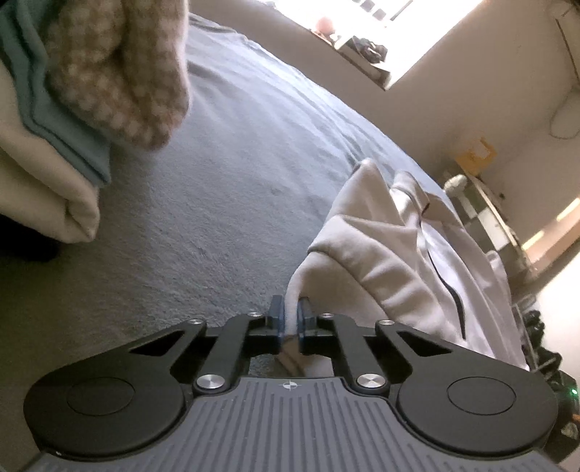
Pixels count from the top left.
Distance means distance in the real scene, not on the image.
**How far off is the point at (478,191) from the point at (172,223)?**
Approximately 182.7 cm

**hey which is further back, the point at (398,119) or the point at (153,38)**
The point at (398,119)

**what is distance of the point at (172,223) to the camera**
Approximately 16.9 cm

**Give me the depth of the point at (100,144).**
Approximately 12.1 cm

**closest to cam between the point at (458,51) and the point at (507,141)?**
The point at (458,51)

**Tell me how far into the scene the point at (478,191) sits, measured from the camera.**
Approximately 142.6 cm

